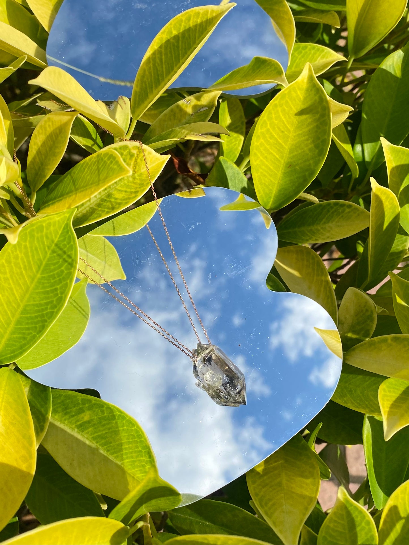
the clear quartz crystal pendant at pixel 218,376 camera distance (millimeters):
195
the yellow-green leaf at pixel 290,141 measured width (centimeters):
2.5
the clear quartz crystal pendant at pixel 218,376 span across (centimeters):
1.3
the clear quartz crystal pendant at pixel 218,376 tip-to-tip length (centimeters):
2.4
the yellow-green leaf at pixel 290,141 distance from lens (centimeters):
20.2
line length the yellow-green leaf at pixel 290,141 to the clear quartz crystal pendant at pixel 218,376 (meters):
0.081
